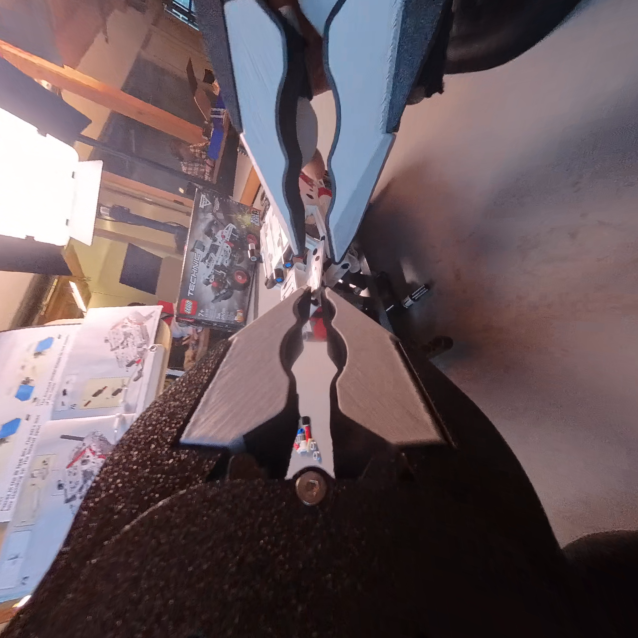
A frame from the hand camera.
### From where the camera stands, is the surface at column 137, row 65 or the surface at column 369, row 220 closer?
The surface at column 369, row 220.

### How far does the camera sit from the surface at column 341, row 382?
~80 mm.

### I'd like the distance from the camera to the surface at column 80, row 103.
~3636 mm.

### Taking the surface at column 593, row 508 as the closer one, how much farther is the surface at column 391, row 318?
~103 mm.

